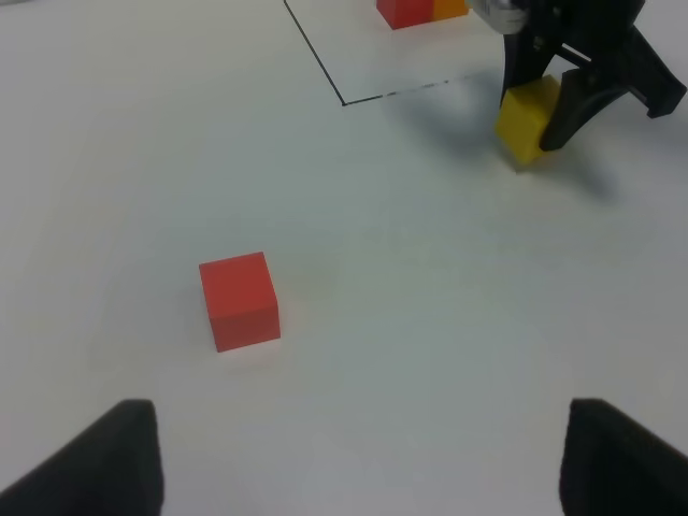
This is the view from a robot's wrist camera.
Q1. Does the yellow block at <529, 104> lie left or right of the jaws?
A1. Right.

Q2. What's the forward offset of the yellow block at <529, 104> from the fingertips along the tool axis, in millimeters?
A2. About 366 millimeters.

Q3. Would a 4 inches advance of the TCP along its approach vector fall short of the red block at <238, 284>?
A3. Yes.

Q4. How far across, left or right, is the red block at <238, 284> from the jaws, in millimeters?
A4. Left: 68 millimeters.

